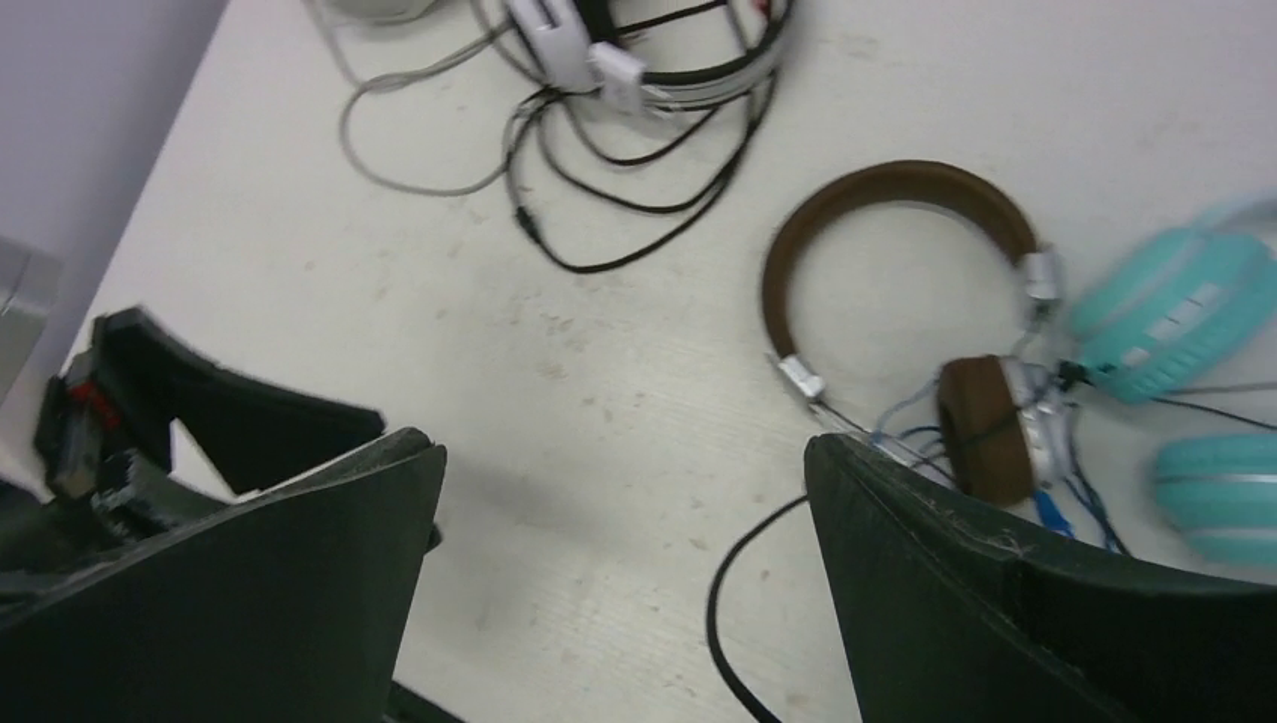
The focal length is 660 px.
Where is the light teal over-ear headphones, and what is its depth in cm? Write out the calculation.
Location: (1181, 305)
Edge pixels: (1150, 238), (1228, 355)
Size in pixels = sqrt((1228 - 1150)^2 + (355 - 238)^2) = 141 px
True size ≈ 5.9 cm
Depth = focal length * true size / size in pixels = 660 * 5.9 / 141 = 27.6 cm
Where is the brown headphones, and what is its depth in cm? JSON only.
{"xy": [1008, 458], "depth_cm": 28.6}
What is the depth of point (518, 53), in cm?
50.6
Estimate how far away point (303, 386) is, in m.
0.502
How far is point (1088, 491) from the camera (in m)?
0.336
